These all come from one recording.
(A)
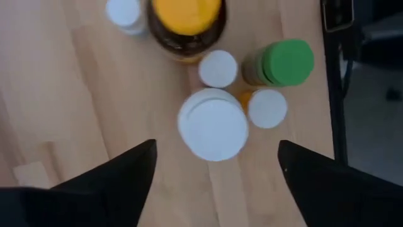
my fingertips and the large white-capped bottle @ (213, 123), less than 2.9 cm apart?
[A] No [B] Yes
A
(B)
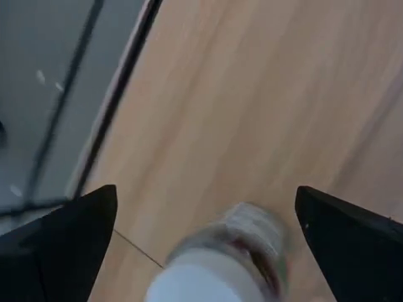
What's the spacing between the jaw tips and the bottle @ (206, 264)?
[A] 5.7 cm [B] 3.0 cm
B
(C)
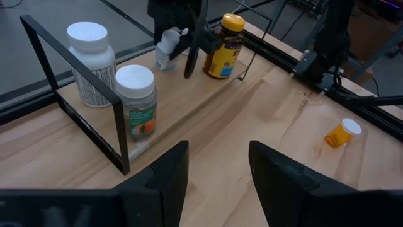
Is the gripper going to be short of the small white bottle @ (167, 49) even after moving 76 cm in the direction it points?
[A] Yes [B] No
B
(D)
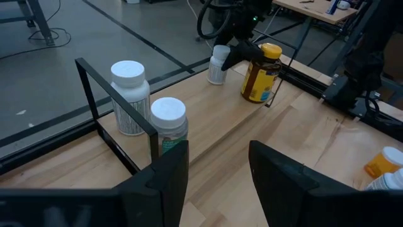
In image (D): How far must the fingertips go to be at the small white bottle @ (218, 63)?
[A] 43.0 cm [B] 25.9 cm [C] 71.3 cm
A
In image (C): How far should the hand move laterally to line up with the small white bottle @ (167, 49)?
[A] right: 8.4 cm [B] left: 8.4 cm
B
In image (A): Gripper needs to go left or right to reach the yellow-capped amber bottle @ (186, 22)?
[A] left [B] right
A
